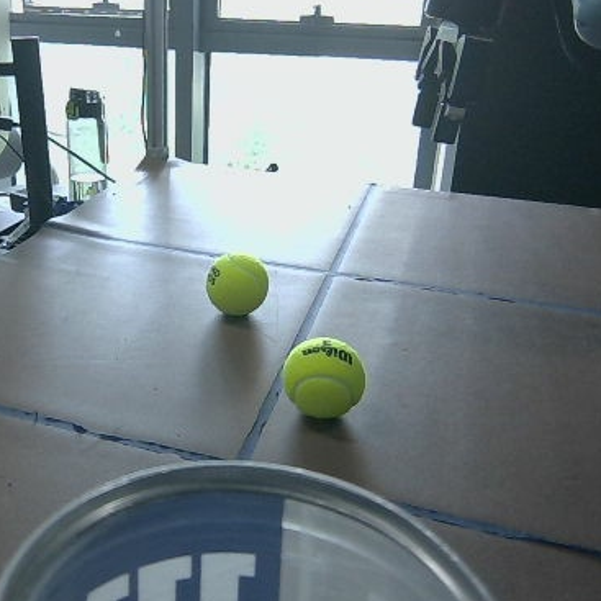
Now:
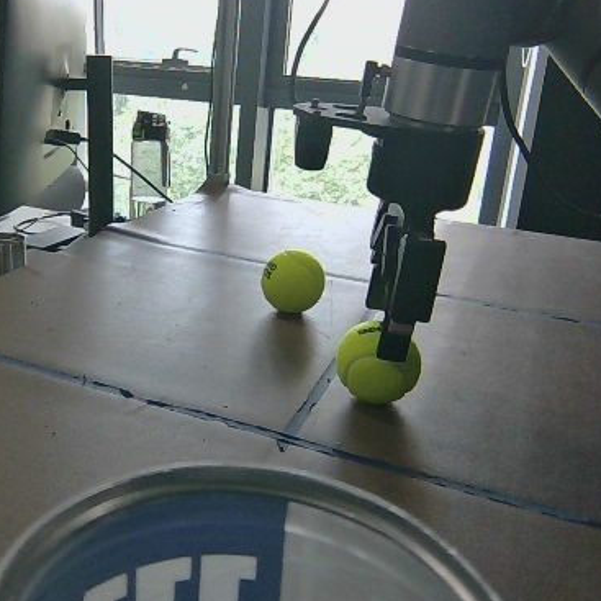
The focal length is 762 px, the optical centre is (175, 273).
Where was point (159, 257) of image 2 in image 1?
[103, 256]
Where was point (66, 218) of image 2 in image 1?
[5, 199]
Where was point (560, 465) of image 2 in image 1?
[499, 474]
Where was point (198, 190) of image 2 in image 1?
[138, 167]
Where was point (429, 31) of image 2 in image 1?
moved
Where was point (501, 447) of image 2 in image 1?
[444, 459]
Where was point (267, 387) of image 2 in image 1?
[218, 407]
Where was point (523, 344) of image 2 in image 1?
[461, 333]
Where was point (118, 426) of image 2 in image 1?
[74, 469]
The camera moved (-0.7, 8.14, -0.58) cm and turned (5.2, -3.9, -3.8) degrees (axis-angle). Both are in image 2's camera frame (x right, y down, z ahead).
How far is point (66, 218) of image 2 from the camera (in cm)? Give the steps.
Match in image 1: (5, 199)
Lens distortion: small
With the camera's turn undone = (5, 199) rotated by (-5.2, 3.9, 3.8) degrees = (62, 260)
Parallax in y = 260 - 218 = 42 px
Pixels from centre = 260 - 273 = -13 px
Depth = (focal length · move down - pixels from centre · move ahead) / parallax = (762 · 8.14 - (-13) · (-0.58)) / 42 = (6202.68 - 7.54) / 42 = 6195.14 / 42 = 147.5 cm
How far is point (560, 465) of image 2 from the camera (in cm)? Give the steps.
Match in image 1: (499, 474)
Lens distortion: small
With the camera's turn undone = (499, 474) rotated by (-5.2, 3.9, 3.8) degrees = (556, 582)
Parallax in y = 582 - 465 = 117 px
Pixels from centre = 582 - 273 = 309 px
Depth = (focal length · move down - pixels from centre · move ahead) / parallax = (762 · 8.14 - 309 · (-0.58)) / 117 = (6202.68 - (-179.22)) / 117 = 6381.9 / 117 = 54.5 cm
